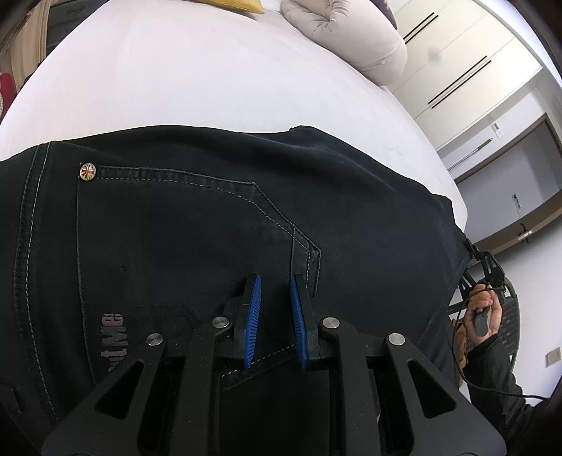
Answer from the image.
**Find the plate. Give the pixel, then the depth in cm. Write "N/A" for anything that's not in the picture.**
N/A

